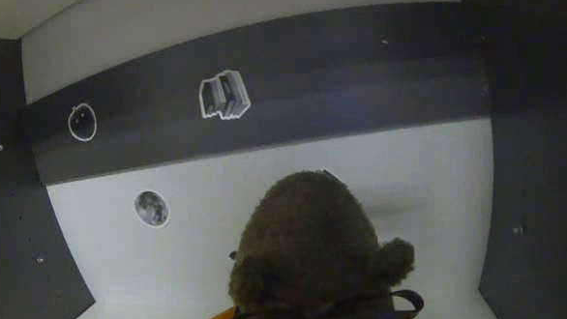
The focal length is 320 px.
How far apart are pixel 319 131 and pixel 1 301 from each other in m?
0.384

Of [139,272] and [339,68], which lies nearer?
[339,68]

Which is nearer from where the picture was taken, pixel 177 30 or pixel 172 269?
pixel 177 30

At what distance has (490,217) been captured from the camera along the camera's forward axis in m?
0.243

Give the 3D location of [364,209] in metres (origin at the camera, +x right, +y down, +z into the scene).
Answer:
(0.071, 0.048, 0.260)

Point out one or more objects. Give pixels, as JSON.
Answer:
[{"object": "brown fuzzy slipper", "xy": [318, 280]}]

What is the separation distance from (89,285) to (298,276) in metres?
0.366

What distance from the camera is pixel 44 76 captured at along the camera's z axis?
27.6 cm

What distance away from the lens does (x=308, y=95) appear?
0.249m

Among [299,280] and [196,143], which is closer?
[299,280]

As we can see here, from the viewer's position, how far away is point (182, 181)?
0.277m

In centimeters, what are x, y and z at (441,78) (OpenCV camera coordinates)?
(13.5, -7.9, 23.1)

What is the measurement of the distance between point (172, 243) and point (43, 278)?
0.187 m

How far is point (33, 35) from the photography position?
269 mm

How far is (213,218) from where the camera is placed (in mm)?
280

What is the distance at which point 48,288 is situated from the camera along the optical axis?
0.867 ft

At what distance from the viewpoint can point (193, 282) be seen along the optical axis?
297 mm

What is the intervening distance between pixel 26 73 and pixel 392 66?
41.7 centimetres
